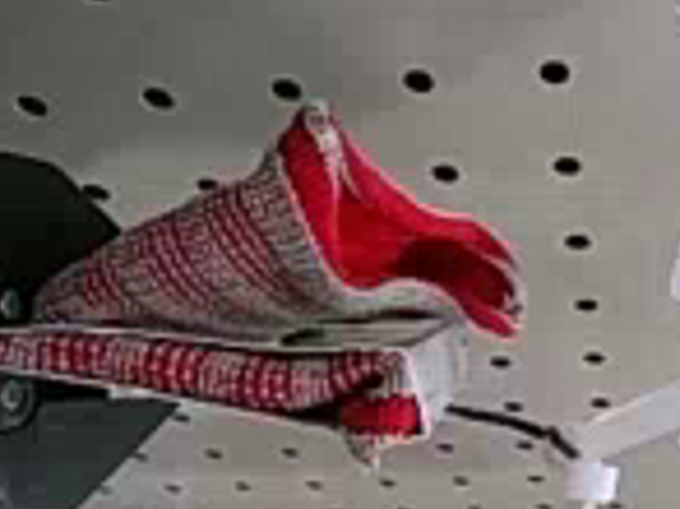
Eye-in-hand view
(1) Which has more distance from the camera: the point at (432,164) or the point at (520,455)?
Solution: the point at (520,455)
(2) Checking: how far is the point at (150,11) from my camera right now? No need to be exact.
Solution: 22 cm
(3) Pick the farther one: the point at (552,492) or the point at (76,2).
Solution: the point at (552,492)
(4) What's the distance to the point at (187,48) from the camera position? No need to be exact.
Solution: 22 cm
